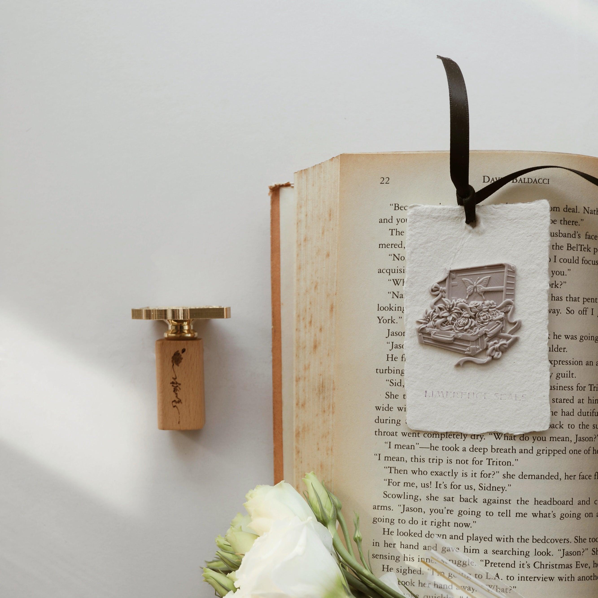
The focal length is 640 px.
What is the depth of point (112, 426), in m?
0.29
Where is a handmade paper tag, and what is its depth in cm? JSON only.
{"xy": [476, 320], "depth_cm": 25.3}
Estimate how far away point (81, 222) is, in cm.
29.5
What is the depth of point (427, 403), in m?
0.26
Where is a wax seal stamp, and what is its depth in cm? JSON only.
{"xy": [180, 365], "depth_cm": 27.9}
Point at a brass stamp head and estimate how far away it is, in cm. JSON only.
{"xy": [181, 317], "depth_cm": 26.7}
